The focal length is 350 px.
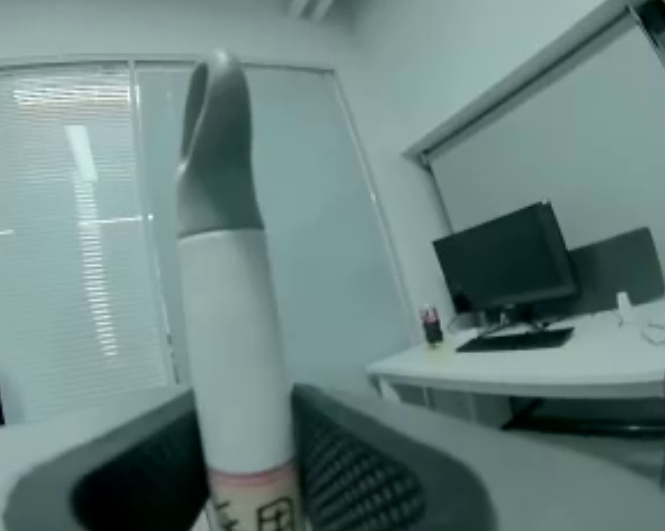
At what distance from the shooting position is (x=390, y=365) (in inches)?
58.77

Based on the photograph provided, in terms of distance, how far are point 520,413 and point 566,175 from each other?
1.42m

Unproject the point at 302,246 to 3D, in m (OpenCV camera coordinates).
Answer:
(-0.134, -0.082, 1.571)

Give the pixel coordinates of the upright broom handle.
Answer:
(225, 323)

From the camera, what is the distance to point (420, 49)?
5.475 ft

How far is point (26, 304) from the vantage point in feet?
3.15

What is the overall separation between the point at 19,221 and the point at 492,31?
2111 mm

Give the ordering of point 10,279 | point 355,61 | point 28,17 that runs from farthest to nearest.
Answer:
1. point 355,61
2. point 28,17
3. point 10,279

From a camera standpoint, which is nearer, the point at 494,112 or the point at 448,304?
the point at 494,112

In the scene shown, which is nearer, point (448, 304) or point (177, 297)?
point (177, 297)

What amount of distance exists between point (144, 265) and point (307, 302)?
0.70 meters

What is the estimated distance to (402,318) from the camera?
5.807 feet

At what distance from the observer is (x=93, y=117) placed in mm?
1173

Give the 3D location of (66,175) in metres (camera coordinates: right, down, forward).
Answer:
(-1.032, -0.337, 1.090)

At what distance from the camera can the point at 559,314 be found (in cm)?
133.8

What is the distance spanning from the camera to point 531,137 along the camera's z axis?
146.3 cm

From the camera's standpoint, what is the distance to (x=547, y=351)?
1.05 m

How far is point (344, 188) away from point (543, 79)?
3.468 ft
